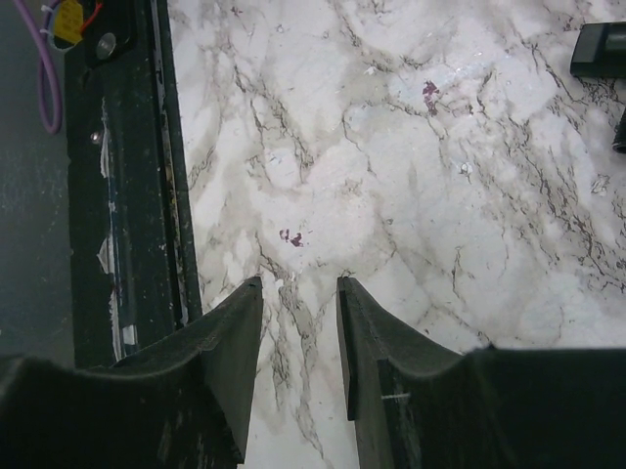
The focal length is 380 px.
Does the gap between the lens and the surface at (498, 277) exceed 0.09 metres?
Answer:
Yes
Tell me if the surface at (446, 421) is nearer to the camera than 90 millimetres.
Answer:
Yes
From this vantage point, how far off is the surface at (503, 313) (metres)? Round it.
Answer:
0.21
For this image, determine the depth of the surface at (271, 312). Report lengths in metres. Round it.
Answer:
0.28
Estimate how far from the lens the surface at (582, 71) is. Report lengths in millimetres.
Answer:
206
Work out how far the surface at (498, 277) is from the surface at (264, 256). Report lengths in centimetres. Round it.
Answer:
16
